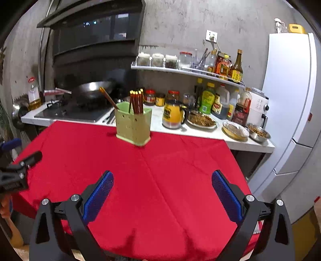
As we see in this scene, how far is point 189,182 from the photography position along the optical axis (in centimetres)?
35.1

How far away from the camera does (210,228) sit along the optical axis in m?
0.226

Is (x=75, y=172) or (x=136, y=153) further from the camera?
(x=136, y=153)

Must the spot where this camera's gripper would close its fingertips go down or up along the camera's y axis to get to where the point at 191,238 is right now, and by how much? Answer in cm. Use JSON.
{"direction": "down", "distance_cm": 19.3}

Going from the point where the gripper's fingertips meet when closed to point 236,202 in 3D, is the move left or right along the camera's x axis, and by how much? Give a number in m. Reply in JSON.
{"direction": "right", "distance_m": 0.049}

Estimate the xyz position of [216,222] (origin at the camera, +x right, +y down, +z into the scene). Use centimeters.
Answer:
(13.8, 21.8, 23.8)

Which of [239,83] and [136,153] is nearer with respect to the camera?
[136,153]

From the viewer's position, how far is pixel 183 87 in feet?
2.826

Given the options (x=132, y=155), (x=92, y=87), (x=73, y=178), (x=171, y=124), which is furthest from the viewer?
(x=92, y=87)

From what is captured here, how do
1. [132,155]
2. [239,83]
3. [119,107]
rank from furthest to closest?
1. [239,83]
2. [119,107]
3. [132,155]

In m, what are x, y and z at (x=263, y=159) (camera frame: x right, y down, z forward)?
(0.755, 0.167, 0.684)

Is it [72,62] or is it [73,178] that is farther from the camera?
[72,62]

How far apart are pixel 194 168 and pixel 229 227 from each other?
23.1 centimetres

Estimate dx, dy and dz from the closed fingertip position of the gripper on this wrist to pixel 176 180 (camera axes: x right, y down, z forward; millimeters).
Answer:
(43, 94, 224)

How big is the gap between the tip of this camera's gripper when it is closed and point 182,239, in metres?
0.211

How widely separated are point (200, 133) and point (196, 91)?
386mm

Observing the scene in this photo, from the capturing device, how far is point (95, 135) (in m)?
0.494

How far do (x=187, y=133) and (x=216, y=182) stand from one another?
0.512m

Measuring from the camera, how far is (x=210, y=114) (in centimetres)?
88.9

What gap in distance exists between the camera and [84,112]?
67.1cm

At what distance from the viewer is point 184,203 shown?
28.9 cm

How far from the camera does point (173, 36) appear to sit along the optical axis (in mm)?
659

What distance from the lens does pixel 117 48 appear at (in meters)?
0.687

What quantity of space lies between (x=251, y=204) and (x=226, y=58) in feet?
2.960

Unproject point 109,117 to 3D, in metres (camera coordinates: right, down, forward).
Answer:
(-0.302, -0.114, 0.661)

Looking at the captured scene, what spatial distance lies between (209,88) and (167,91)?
1.049 ft

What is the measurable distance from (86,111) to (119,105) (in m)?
0.395
